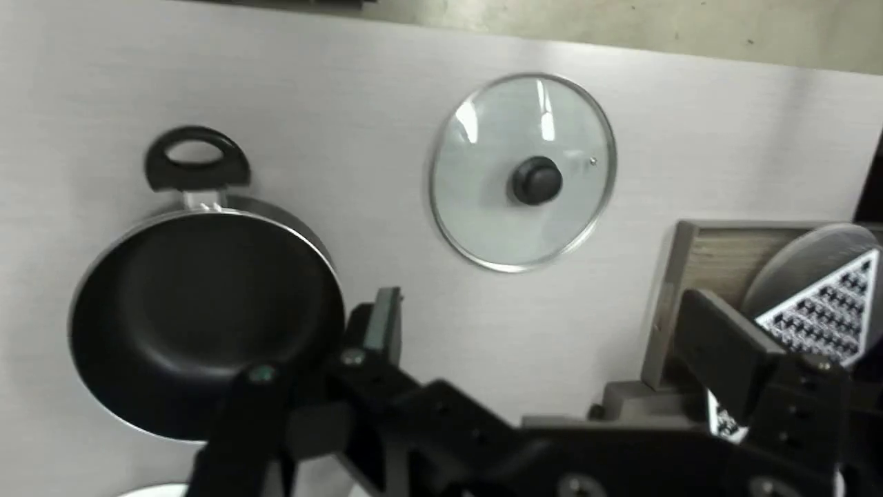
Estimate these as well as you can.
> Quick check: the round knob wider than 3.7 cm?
yes
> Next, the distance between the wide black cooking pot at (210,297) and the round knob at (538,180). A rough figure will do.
~40 cm
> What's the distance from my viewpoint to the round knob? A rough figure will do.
~59 cm
